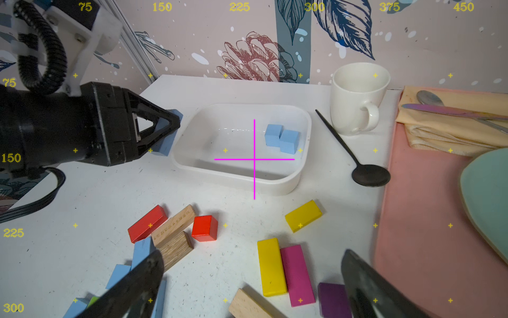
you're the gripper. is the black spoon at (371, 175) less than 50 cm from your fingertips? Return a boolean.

True

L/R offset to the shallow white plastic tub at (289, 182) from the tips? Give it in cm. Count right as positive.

5.0

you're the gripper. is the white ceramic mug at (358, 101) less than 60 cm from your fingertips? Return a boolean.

True

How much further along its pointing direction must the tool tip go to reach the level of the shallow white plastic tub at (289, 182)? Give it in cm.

15.0

